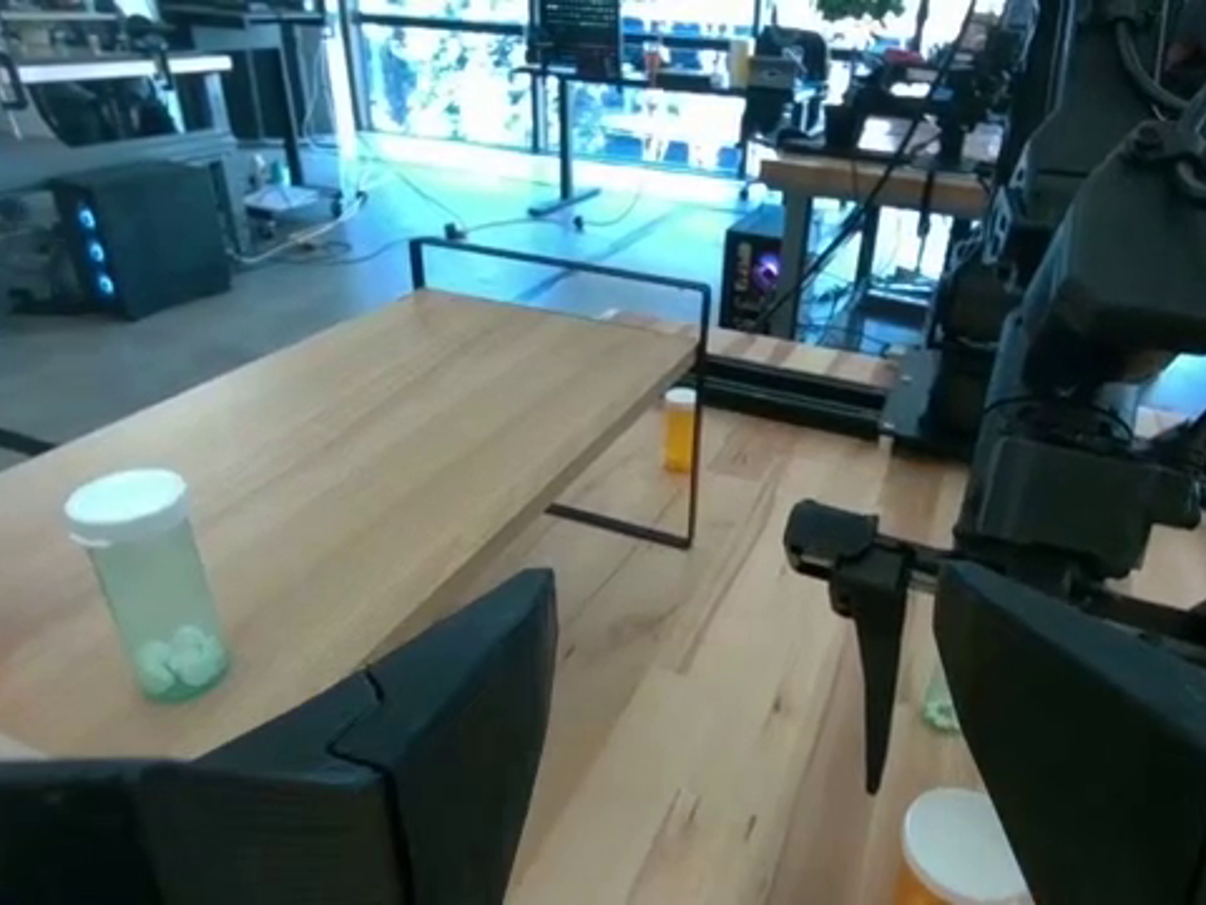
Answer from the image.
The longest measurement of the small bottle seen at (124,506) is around 2.6 inches.
